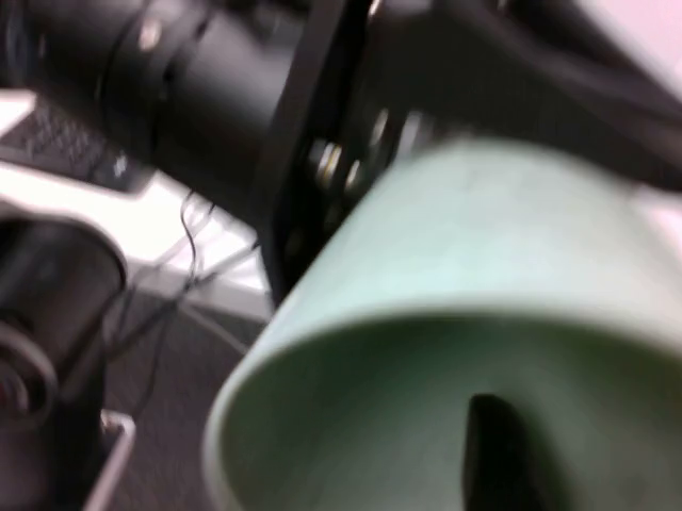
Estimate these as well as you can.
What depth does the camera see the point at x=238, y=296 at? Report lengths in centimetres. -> Approximately 65.6 centimetres
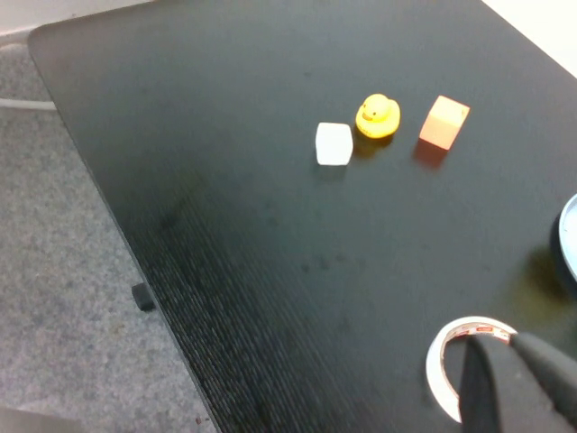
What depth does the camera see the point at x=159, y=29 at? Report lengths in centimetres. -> Approximately 66.2 centimetres
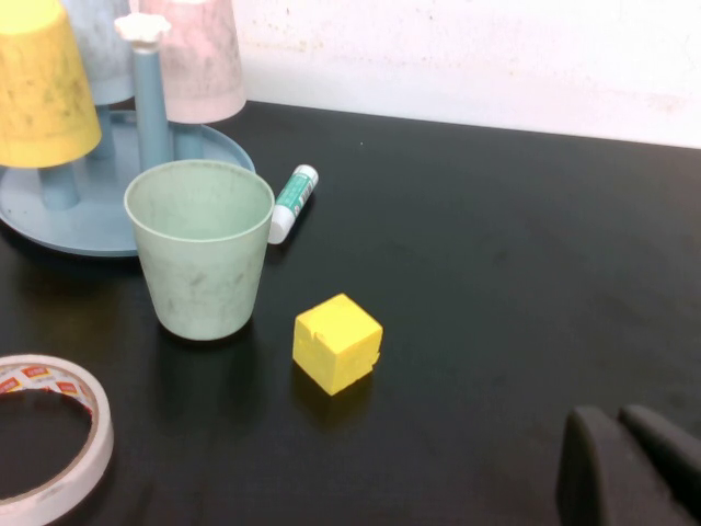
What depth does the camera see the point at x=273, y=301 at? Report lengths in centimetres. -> Approximately 44.5 centimetres
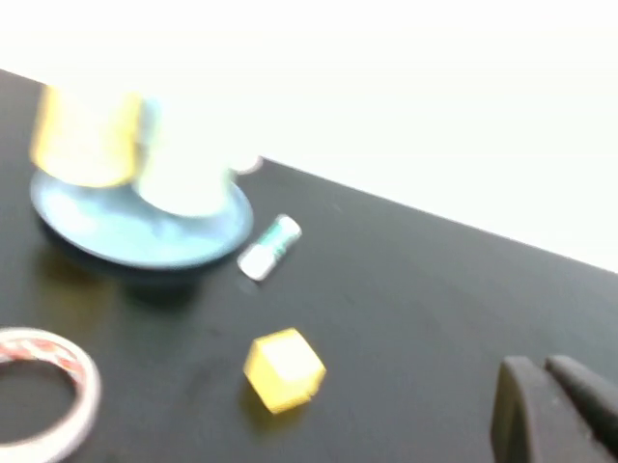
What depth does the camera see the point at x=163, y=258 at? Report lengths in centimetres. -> Approximately 51.4 centimetres
